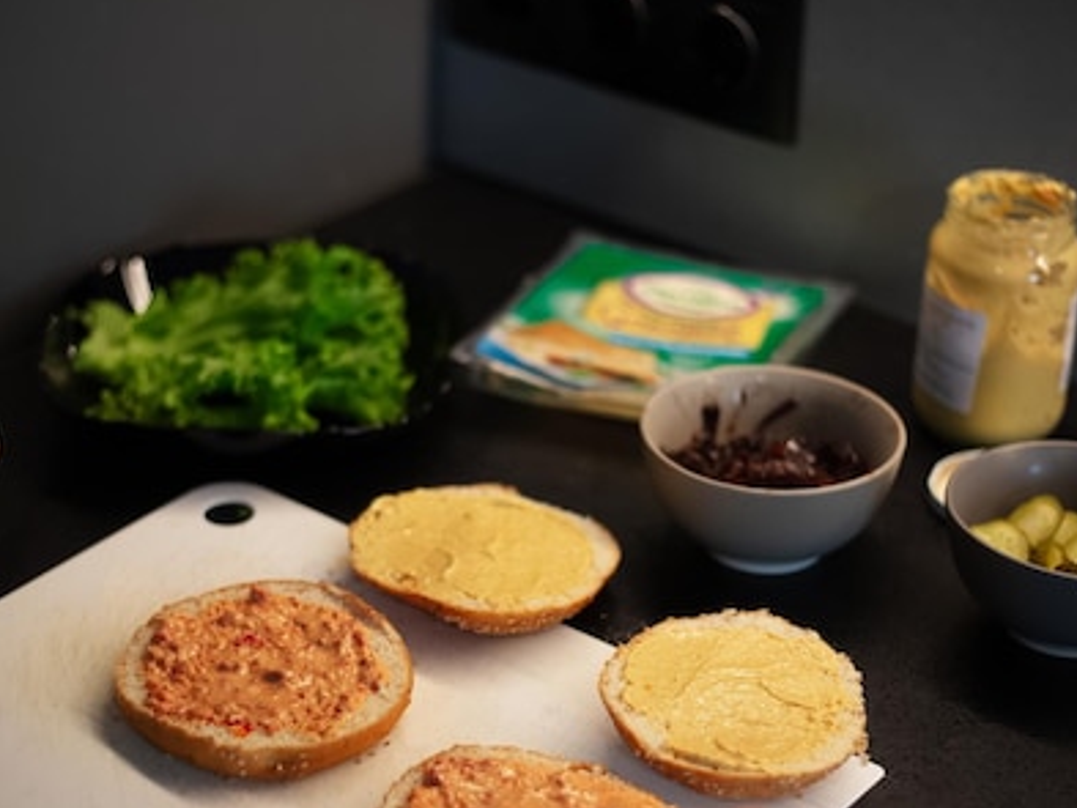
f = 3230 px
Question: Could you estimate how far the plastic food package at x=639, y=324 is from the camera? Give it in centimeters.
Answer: about 163.1 cm

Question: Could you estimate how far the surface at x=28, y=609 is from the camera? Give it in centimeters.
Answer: about 143.7 cm

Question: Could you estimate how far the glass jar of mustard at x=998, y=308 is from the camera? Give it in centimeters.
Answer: about 151.1 cm

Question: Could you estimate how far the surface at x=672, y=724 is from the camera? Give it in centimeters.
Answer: about 134.9 cm

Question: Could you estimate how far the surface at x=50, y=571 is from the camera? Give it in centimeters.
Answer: about 146.5 cm

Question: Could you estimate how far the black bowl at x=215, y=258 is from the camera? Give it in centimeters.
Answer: about 165.5 cm

